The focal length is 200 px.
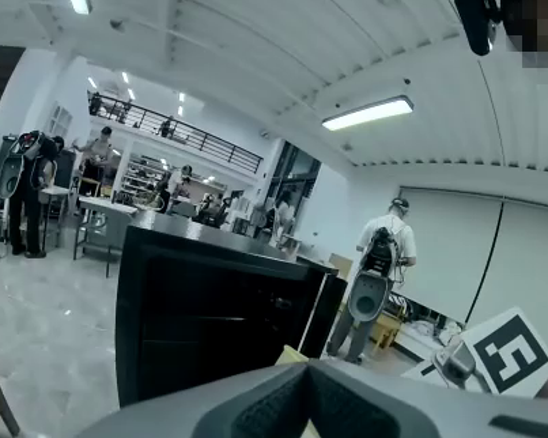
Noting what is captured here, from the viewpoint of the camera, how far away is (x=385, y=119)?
238.3 centimetres

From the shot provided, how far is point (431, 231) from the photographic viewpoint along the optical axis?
2.579 m

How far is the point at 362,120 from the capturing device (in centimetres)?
212.3

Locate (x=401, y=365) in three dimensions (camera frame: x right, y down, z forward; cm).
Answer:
(153.6, 175.5, 178.7)

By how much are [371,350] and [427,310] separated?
112.1cm

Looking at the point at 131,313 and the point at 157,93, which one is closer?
the point at 131,313

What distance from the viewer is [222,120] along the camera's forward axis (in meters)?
6.670

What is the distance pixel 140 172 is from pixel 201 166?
195.8 cm

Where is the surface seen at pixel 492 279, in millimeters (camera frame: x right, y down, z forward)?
(2779, 648, 1665)

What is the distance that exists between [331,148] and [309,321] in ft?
12.863

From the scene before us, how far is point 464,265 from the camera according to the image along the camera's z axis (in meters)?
2.029

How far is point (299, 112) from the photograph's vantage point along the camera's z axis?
304.2 centimetres

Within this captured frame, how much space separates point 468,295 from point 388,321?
1188 millimetres

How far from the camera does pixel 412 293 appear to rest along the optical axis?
8.235 ft

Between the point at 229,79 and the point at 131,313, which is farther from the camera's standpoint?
the point at 229,79

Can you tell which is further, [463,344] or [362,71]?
[362,71]

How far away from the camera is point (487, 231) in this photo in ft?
6.241
